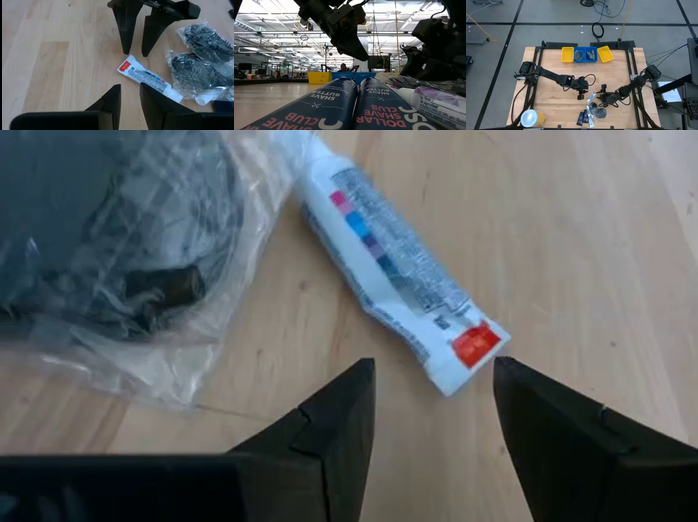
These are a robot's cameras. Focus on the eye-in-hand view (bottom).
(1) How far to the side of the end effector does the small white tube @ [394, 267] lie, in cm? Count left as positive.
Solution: 1.1
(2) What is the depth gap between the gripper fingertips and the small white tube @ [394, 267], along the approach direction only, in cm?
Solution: 2.3
